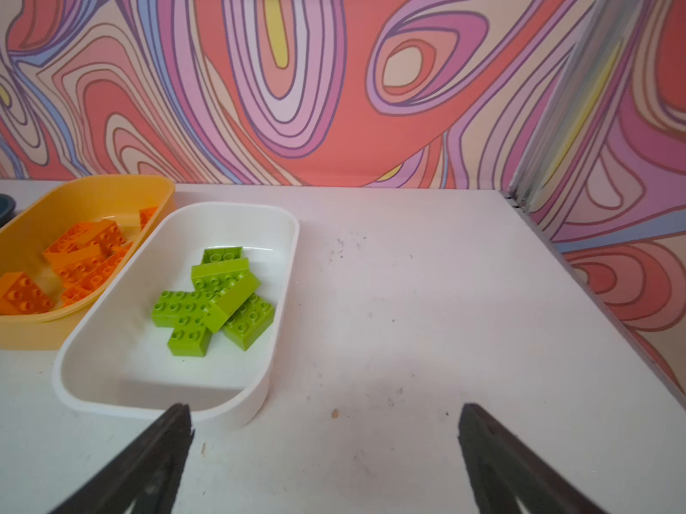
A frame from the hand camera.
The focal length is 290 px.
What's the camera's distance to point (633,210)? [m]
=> 0.404 m
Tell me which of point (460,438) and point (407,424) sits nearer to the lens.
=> point (460,438)
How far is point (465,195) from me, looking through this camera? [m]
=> 0.544 m
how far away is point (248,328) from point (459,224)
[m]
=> 0.360 m
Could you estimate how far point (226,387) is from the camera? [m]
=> 0.260 m
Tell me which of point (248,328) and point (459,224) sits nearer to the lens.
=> point (248,328)
